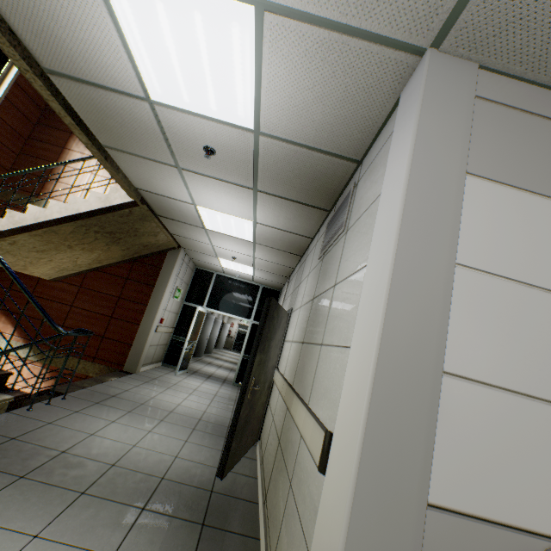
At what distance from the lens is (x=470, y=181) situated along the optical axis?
1.40 m

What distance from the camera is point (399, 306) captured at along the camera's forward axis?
3.92 ft

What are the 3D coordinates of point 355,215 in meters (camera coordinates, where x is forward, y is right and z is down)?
(2.24, 0.65, -0.49)

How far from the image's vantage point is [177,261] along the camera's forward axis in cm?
729

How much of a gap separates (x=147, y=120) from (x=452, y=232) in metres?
2.89

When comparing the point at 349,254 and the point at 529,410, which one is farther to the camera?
the point at 349,254

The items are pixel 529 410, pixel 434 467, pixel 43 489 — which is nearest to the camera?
pixel 434 467

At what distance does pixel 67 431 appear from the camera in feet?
10.1

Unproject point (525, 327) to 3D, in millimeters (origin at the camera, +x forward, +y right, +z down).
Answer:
(1252, 1137, 237)

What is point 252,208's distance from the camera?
13.2 feet

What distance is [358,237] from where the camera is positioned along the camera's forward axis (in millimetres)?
1967

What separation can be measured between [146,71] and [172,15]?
1.97 feet

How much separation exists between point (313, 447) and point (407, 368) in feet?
2.40

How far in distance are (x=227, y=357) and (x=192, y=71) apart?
16.1 metres

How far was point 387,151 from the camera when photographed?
1845mm

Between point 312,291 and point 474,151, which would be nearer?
point 474,151

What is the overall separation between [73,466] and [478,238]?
143 inches

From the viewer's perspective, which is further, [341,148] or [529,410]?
[341,148]

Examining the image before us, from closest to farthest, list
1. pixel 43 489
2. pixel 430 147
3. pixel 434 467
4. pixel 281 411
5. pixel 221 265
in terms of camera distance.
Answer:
pixel 434 467 → pixel 430 147 → pixel 43 489 → pixel 281 411 → pixel 221 265

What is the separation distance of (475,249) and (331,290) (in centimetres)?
113

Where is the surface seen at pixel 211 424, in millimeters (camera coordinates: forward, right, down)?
(4602, -1071, 2481)

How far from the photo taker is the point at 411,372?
44.7 inches

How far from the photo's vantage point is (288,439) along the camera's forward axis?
2.34 meters
